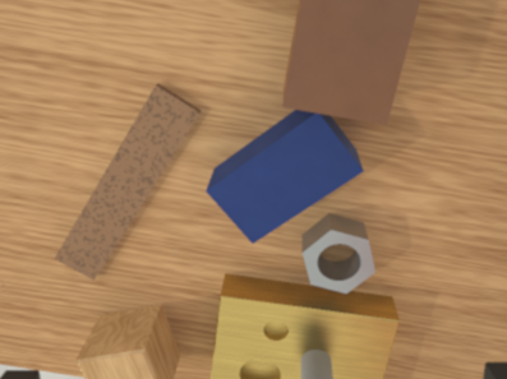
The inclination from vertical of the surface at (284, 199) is 90 degrees.
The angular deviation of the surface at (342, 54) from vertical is 90 degrees.
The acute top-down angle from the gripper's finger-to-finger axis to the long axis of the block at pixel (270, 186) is 37 degrees.
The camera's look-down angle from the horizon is 64 degrees.
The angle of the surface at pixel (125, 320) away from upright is 0 degrees.
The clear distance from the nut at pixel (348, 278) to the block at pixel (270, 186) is 0.020 metres.
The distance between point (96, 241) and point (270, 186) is 0.103 metres.
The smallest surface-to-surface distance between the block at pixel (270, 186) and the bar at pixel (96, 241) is 0.020 metres.
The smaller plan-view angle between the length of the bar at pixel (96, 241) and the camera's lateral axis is 57 degrees.
